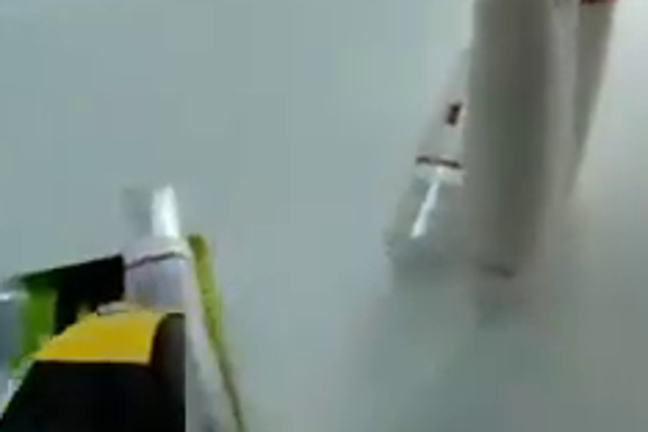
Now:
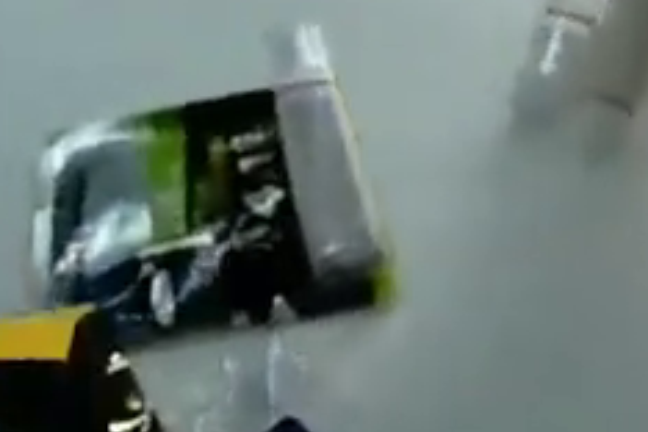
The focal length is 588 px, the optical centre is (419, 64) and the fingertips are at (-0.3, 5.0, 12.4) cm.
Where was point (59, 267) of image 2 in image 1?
out of view
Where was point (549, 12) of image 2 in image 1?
[423, 161]
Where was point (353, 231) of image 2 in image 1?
[198, 418]
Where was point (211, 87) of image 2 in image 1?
[81, 248]
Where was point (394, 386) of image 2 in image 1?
out of view
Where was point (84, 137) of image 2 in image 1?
out of view
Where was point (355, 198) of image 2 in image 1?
[201, 381]
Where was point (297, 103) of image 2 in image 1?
[144, 279]
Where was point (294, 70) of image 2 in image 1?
[146, 240]
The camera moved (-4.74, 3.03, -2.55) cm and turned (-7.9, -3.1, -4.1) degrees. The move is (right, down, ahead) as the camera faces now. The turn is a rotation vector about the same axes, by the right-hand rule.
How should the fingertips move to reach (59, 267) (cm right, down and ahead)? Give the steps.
Match in image 1: out of view, so can't triangulate
Depth ≈ 21.0 cm
Right of the camera ≈ -15.7 cm
Down from the camera ≈ 8.8 cm
Offset = (right, down, depth) - fingertips = (-15.7, 8.8, 21.0) - (-0.3, 5.0, 12.4) = (-15.4, 3.8, 8.6) cm
Between the fingers? no
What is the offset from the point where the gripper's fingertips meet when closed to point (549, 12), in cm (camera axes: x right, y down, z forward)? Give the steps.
Match in image 1: (423, 161)
Lens distortion: small
Corrected for the turn = (423, 161) rotated by (7.9, 3.1, 4.1) degrees = (451, 80)
Disparity in x = 451 - 549 = -98 px
Pixels from centre = 451 - 419 = 32 px
Depth = (focal length · move right - pixels from centre · move ahead) / disparity = (588 · (-4.74) - 32 · (-2.55)) / (-98) = (-2787.12 - (-81.6)) / (-98) = -2705.52 / (-98) = 27.6 cm
Right of the camera = (x - centre x) · depth / focal length = (549 - 419) · 27.6 / 588 = 6.1 cm
Down from the camera = (y - centre y) · depth / focal length = (12 - 64) · 27.6 / 588 = -2.4 cm
Offset = (right, down, depth) - fingertips = (6.1, -2.4, 27.6) - (-0.3, 5.0, 12.4) = (6.4, -7.4, 15.2) cm
Between the fingers? no
